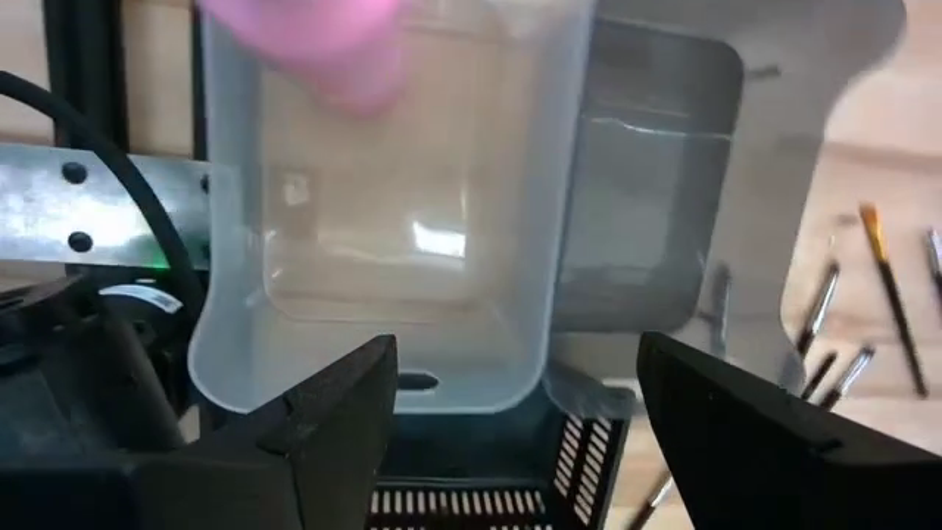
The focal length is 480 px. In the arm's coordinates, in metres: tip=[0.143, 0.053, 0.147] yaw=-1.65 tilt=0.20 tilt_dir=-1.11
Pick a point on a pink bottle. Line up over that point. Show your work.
Pink bottle: pixel (328, 39)
Where the gripper would land: (443, 233)
Gap right in the image ≈ -0.040 m
Gap up in the image ≈ 0.071 m
Image right, in the arm's axes = (cos(yaw), sin(yaw)) = (cos(-1.65), sin(-1.65)) = (-0.079, -0.997)
Image up, in the arm's axes = (-sin(yaw), cos(yaw)) = (0.997, -0.079)
Move = gap right × image right + gap up × image up = -0.040 × (-0.079, -0.997) + 0.071 × (0.997, -0.079) = (0.074, 0.034) m
Target = tip + move = (0.143, 0.053) + (0.074, 0.034) = (0.217, 0.087) m
Distance to move = √(0.074² + 0.034²) = 0.081 m
Already lined up (within 0.02 m)? 0.081 ≥ 0.02, so no
